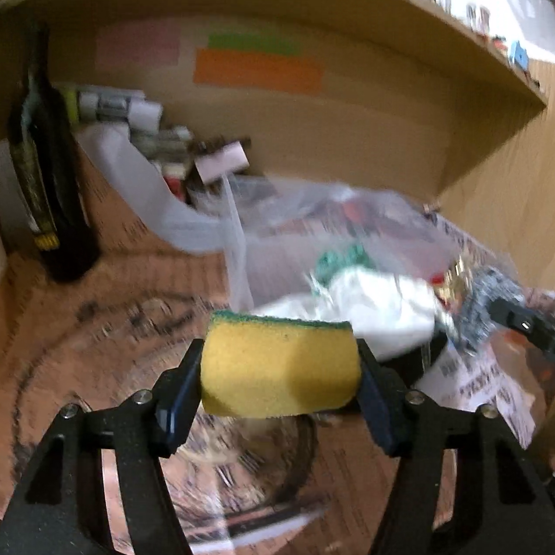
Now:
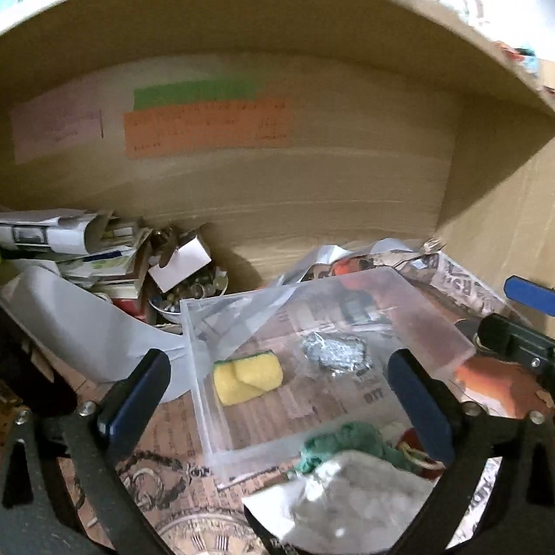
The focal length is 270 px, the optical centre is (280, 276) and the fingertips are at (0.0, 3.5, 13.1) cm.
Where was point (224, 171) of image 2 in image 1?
[266, 105]
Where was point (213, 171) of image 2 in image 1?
[257, 104]
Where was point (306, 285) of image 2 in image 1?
[321, 207]
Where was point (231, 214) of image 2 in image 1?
[266, 140]
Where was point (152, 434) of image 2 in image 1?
[169, 279]
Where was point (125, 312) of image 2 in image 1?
[169, 187]
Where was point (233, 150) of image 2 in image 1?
[275, 92]
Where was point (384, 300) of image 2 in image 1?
[385, 231]
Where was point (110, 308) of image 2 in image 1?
[160, 178]
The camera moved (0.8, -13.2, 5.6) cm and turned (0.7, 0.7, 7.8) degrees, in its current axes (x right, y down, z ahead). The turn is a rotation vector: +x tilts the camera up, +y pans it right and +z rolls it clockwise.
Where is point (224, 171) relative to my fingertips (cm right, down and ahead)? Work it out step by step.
Same point in image 1: (266, 105)
Lens distortion: too large to triangulate
Depth by eye ~ 32.2 cm
Right of the camera ~ -7.1 cm
Down from the camera ~ -13.4 cm
Offset = (right, down, depth) - fingertips = (-7.1, -13.4, 32.2) - (0.0, 3.5, 13.1) = (-7.1, -16.9, 19.1) cm
Between the fingers? no
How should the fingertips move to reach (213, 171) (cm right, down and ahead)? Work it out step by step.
Same point in image 1: (257, 104)
Lens distortion: too large to triangulate
Depth by eye ~ 31.8 cm
Right of the camera ~ -8.5 cm
Down from the camera ~ -13.3 cm
Offset = (right, down, depth) - fingertips = (-8.5, -13.3, 31.8) - (0.0, 3.5, 13.1) = (-8.5, -16.8, 18.7) cm
Between the fingers? no
